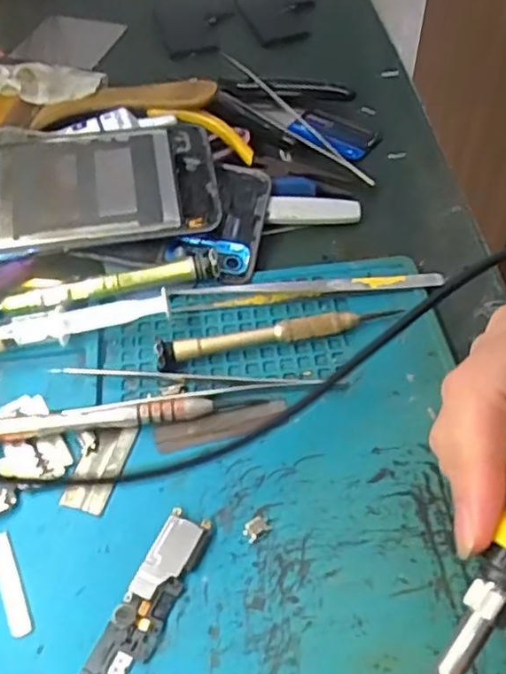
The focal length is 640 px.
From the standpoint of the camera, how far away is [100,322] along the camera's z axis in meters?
0.29

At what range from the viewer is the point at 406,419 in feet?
0.89

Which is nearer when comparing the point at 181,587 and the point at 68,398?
the point at 181,587

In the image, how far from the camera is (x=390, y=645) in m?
0.22

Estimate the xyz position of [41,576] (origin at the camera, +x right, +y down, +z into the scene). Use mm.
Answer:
(-77, 87, 235)

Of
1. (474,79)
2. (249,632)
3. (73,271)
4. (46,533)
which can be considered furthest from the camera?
(474,79)

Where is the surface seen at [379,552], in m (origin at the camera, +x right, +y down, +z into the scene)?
(0.047, 0.080, 0.237)

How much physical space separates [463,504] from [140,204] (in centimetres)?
22.1

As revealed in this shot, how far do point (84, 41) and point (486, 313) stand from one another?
37.5 centimetres

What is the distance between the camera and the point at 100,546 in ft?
0.79

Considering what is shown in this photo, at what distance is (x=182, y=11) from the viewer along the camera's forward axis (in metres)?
0.49

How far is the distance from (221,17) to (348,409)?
0.36 m

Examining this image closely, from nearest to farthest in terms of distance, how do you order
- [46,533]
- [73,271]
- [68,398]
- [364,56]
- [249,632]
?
[249,632]
[46,533]
[68,398]
[73,271]
[364,56]

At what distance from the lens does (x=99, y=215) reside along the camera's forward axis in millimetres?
325

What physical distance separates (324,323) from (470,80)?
1.01 m

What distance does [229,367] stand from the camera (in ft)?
0.95

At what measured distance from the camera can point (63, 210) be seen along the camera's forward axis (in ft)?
1.08

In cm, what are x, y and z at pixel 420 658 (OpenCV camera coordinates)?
(5.6, 10.8, 21.3)

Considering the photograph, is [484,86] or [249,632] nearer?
[249,632]

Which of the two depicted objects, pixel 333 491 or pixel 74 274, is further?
pixel 74 274

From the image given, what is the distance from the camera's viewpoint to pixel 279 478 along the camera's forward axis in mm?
257

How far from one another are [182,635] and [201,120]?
28.1cm

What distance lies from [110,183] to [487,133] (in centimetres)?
115.4
